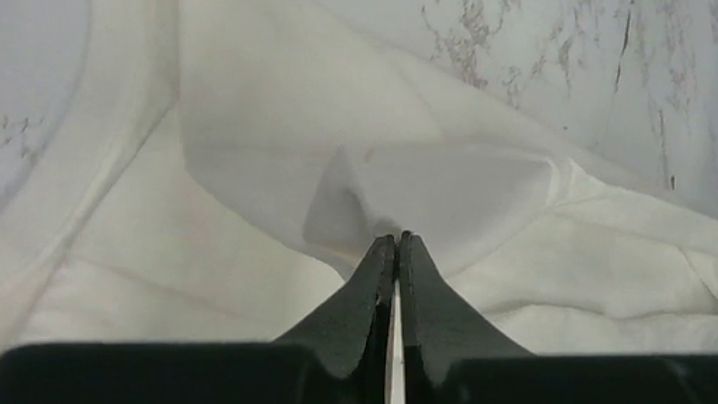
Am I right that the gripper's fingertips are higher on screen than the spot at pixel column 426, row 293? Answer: Yep.
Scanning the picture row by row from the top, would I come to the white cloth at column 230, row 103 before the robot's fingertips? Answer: Yep.
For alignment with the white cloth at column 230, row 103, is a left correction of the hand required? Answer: yep
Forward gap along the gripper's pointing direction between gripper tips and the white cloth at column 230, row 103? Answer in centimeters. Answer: 14.6 centimeters ahead.
